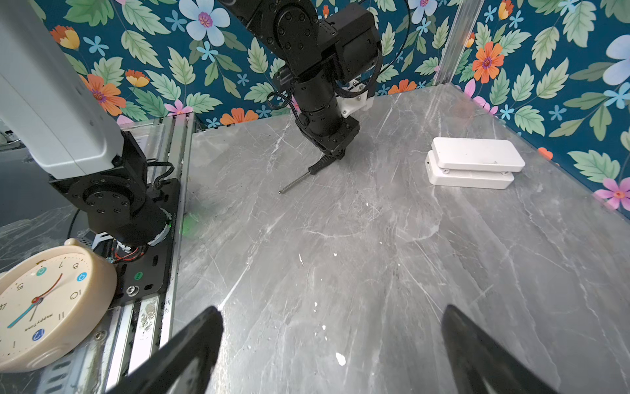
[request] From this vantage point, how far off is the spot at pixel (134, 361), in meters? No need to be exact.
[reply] 0.25 m
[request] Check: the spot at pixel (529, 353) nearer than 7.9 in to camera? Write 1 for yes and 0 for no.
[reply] 0
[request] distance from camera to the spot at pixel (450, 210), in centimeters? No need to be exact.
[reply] 38 cm
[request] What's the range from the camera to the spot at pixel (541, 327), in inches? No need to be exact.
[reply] 11 in
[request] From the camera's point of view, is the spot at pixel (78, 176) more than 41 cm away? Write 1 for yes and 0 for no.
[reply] 0
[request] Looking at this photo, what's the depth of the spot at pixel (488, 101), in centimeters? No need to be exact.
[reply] 57 cm
